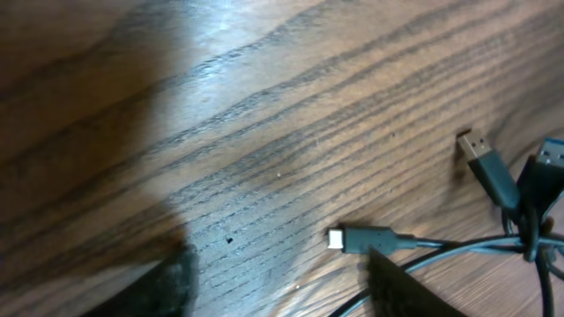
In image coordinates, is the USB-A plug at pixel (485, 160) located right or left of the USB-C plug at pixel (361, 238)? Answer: right
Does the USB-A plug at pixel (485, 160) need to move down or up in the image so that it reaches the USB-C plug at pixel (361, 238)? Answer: down
